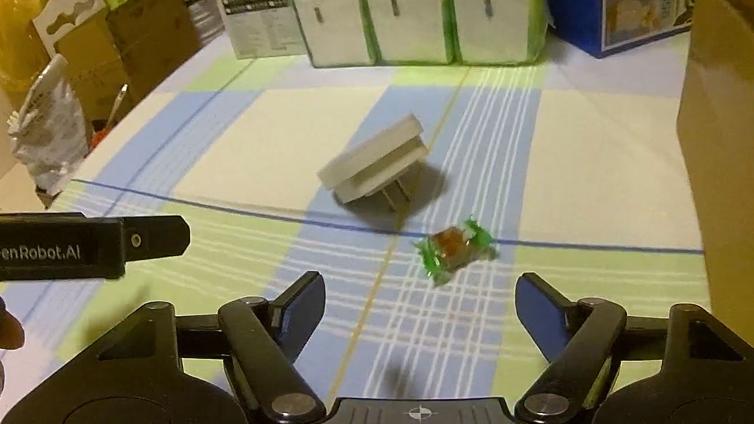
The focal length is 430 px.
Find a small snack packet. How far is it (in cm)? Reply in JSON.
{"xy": [454, 247], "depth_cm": 24.0}
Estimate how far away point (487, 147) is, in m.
0.322
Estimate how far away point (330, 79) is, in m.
0.442
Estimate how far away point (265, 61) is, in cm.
51.2
